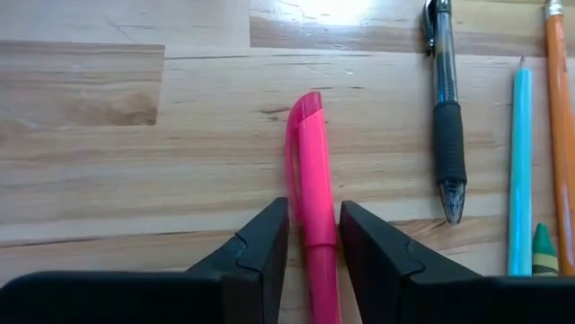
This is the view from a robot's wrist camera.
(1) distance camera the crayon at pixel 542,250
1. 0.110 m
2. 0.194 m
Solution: 1. 0.110 m
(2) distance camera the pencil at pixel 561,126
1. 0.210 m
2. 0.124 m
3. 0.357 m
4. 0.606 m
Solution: 2. 0.124 m
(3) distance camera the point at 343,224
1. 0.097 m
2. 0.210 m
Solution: 1. 0.097 m
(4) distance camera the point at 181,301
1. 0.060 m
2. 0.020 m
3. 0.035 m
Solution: 3. 0.035 m
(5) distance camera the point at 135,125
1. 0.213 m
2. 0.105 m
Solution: 2. 0.105 m
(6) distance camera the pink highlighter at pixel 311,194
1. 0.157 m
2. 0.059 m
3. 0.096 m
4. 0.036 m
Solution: 3. 0.096 m
